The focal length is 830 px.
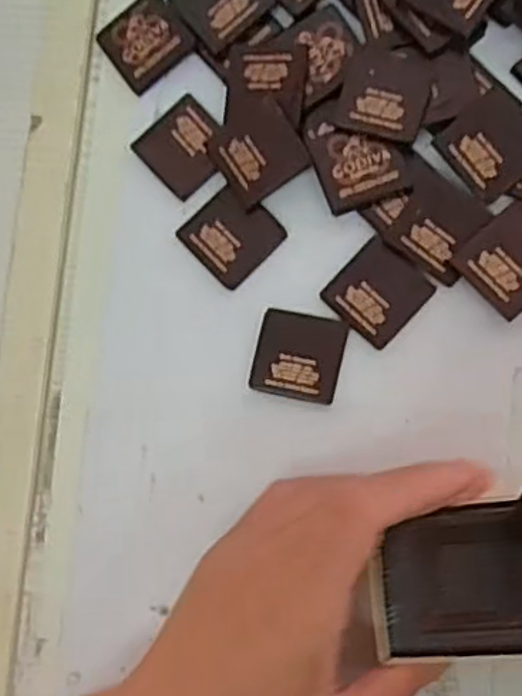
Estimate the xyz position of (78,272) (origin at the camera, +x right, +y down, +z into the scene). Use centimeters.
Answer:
(-7.8, -3.2, 35.9)

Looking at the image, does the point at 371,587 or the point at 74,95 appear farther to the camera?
the point at 74,95

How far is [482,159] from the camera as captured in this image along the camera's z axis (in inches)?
12.84

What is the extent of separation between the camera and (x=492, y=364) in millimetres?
324

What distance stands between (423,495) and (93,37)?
24.9 centimetres

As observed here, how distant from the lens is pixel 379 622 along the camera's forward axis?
0.282 m

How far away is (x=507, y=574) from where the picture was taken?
11.13 inches

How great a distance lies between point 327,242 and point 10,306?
0.139 meters

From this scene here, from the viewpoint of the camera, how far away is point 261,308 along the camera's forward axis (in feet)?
1.108

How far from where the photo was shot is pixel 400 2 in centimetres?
34.1

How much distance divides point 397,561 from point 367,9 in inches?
8.77

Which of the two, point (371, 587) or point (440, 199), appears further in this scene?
point (440, 199)

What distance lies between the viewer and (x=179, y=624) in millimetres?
284

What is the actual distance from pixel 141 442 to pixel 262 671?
116 millimetres

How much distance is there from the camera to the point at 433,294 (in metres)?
0.330

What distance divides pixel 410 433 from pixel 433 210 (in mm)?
89

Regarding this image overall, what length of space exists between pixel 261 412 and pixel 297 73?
139 millimetres

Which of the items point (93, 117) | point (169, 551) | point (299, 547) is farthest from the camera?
point (93, 117)

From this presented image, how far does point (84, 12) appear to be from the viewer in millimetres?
378

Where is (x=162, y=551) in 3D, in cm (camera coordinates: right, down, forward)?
(-4.0, 8.3, 33.0)

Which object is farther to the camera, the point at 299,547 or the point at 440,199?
the point at 440,199

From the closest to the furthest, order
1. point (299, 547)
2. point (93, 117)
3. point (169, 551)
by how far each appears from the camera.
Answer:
point (299, 547), point (169, 551), point (93, 117)

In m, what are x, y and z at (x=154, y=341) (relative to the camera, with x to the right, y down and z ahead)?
(-0.044, -0.002, 0.345)
